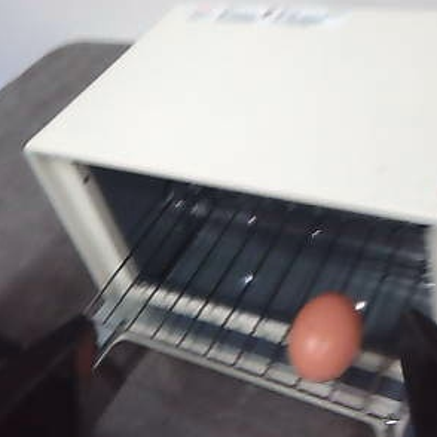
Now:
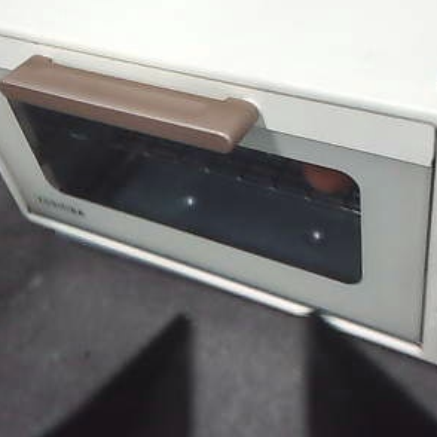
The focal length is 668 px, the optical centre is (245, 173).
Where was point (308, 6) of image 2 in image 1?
[333, 128]
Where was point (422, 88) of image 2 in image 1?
[423, 196]
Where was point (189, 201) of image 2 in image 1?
[248, 279]
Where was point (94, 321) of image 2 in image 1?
[173, 390]
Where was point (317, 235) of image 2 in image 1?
[358, 308]
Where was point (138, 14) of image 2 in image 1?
[199, 141]
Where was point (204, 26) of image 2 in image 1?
[251, 149]
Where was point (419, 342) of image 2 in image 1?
out of view
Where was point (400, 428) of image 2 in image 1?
on the gripper
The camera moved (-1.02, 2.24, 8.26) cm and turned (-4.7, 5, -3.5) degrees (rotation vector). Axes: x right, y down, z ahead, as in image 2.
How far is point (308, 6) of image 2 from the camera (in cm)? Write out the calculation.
In image 1: (333, 128)
Lens distortion: small
With the camera's turn undone = (333, 128) rotated by (4.7, -5, 3.5) degrees = (279, 77)
Parallax in y = 77 − 6 = 71 px
Pixels from centre = 77 − 173 = -96 px
Depth = (focal length × move down − pixels from centre × move ahead) ÷ parallax = (668 × 2.24 − (-96) × 8.26) ÷ 71 = (1496.32 − (-792.96)) ÷ 71 = 2289.28 ÷ 71 = 32.2 cm
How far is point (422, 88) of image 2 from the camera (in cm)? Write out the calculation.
In image 1: (423, 196)
Lens distortion: small
With the camera's turn undone = (423, 196) rotated by (4.7, -5, 3.5) degrees = (362, 150)
Parallax in y = 150 − 88 = 62 px
Pixels from centre = 150 − 173 = -23 px
Depth = (focal length × move down − pixels from centre × move ahead) ÷ parallax = (668 × 2.24 − (-23) × 8.26) ÷ 62 = (1496.32 − (-189.98)) ÷ 62 = 1686.3 ÷ 62 = 27.2 cm
